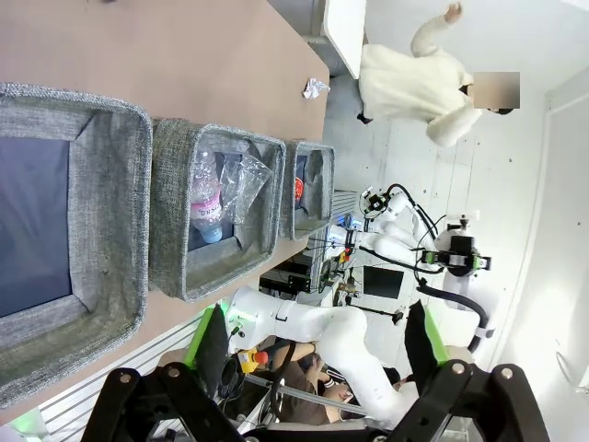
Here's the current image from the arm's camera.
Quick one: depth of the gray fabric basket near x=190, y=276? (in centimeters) About 48.2 centimeters from the camera.
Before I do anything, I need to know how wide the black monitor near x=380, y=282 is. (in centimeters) Roughly 32.5 centimeters.
